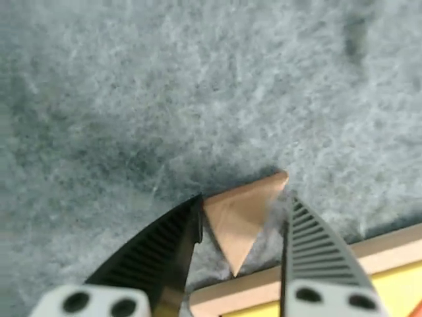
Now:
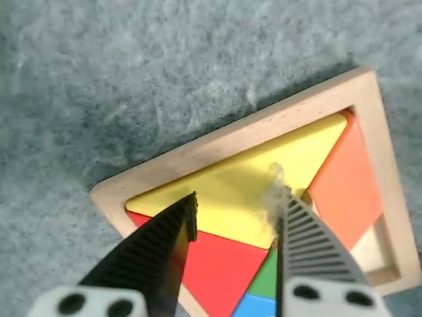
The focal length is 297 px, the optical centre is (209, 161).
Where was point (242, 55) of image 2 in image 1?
[358, 193]
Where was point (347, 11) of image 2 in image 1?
out of view
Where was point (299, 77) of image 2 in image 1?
[408, 214]
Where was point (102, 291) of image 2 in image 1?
on the gripper
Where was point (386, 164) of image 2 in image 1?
out of view
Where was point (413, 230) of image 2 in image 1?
out of view
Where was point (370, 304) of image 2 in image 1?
on the gripper
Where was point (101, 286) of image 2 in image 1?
on the gripper
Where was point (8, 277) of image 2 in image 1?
out of view
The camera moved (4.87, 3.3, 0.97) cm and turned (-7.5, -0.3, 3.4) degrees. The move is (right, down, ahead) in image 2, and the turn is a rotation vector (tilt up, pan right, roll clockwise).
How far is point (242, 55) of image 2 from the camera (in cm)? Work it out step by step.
Same point in image 1: (358, 193)
Lens distortion: small
Corrected for the turn = (358, 193) rotated by (7.5, 0.3, -3.4) degrees = (360, 145)
Disparity in x = 360 − 242 = 118 px
Pixels from centre = 360 − 209 = 151 px
Depth = (focal length × move right − pixels from centre × move ahead) / disparity = (297 × 4.87 − 151 × 0.97) / 118 = (1446.39 − 146.47) / 118 = 1299.92 / 118 = 11.0 cm
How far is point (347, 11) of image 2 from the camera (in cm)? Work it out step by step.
Same point in image 1: out of view, so can't triangulate
Depth ≈ 10.4 cm
